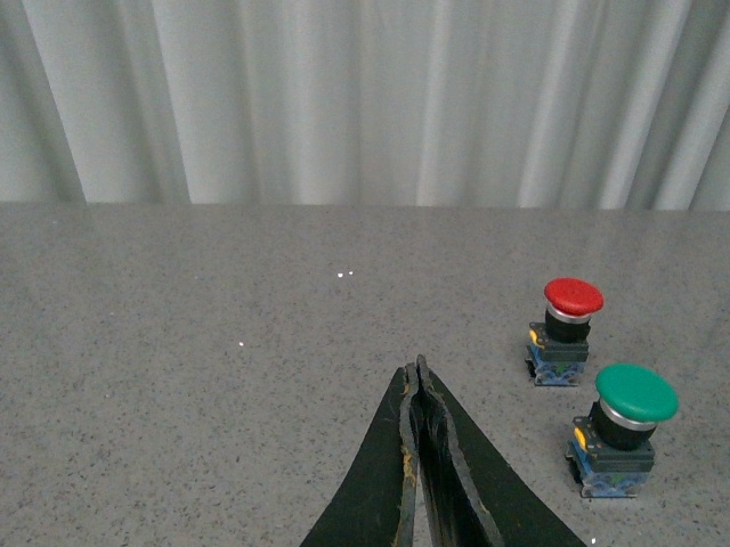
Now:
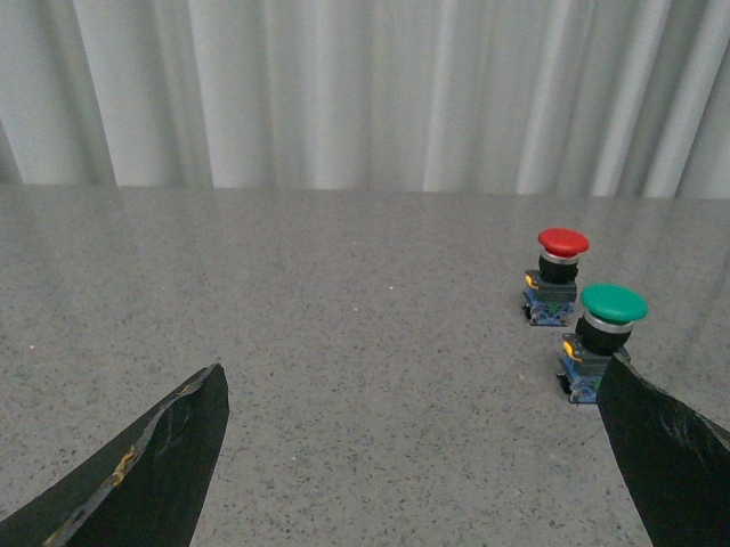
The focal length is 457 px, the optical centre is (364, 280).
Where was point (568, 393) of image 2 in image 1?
[579, 484]
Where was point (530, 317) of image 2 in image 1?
[535, 376]
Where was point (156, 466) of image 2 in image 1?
on the gripper
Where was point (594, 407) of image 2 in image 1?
[610, 503]
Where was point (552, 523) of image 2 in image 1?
out of view
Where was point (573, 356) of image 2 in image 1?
[586, 449]
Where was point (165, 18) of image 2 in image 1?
[129, 20]
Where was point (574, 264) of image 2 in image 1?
[585, 323]
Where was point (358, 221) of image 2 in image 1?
[345, 245]
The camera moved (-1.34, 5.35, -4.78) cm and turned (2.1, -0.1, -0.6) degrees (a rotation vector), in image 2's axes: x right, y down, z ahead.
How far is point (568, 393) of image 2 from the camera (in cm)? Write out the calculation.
Same point in image 1: (579, 484)
Lens distortion: small
With the camera's turn undone = (579, 484) rotated by (-2.1, 0.1, 0.6) degrees = (581, 507)
Shift in y = 507 − 393 = 114 px
Pixels from centre = 507 − 280 = 227 px
Depth = (focal length × move down − pixels from centre × move ahead) ÷ shift = (457 × 5.35 − 227 × (-4.78)) ÷ 114 = (2444.95 − (-1085.06)) ÷ 114 = 3530.01 ÷ 114 = 31.0 cm
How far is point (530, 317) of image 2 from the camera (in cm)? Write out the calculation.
Same point in image 1: (535, 376)
Lens distortion: small
With the camera's turn undone = (535, 376) rotated by (-2.1, 0.1, 0.6) degrees = (536, 396)
Shift in y = 396 − 317 = 79 px
Pixels from centre = 396 − 280 = 116 px
Depth = (focal length × move down − pixels from centre × move ahead) ÷ shift = (457 × 5.35 − 116 × (-4.78)) ÷ 79 = (2444.95 − (-554.48)) ÷ 79 = 2999.43 ÷ 79 = 38.0 cm
